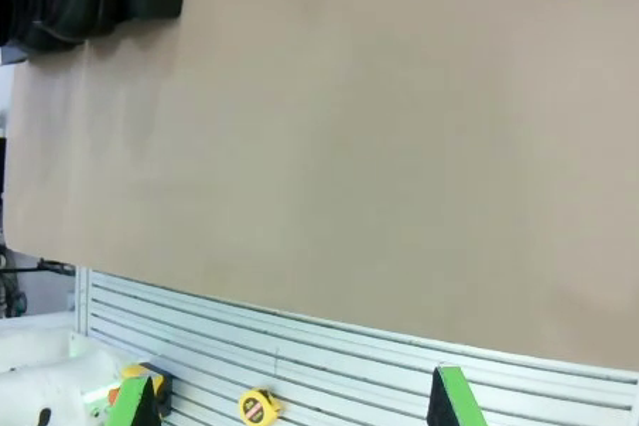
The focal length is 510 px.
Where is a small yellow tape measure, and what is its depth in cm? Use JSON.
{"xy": [259, 409], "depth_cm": 71.2}
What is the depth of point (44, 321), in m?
2.04
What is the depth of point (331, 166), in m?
0.50
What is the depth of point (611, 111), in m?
0.35
